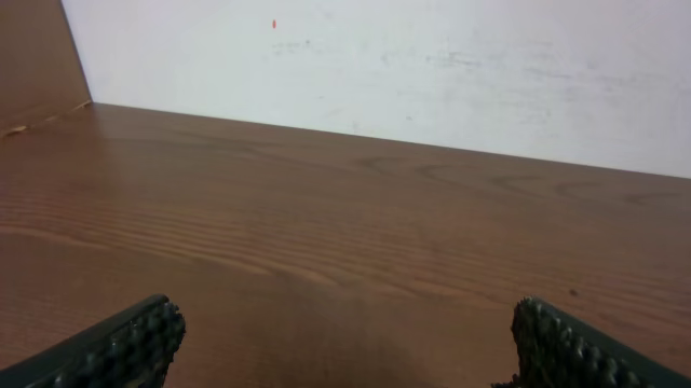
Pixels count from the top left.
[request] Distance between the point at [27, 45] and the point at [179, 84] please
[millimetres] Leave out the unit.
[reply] 204
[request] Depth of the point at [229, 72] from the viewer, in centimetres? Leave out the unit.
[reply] 57.9
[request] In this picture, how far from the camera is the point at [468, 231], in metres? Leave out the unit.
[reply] 0.406
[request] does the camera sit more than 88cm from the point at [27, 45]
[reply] No.
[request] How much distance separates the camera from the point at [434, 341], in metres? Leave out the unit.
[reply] 0.280
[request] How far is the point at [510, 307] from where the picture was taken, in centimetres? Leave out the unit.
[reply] 31.4
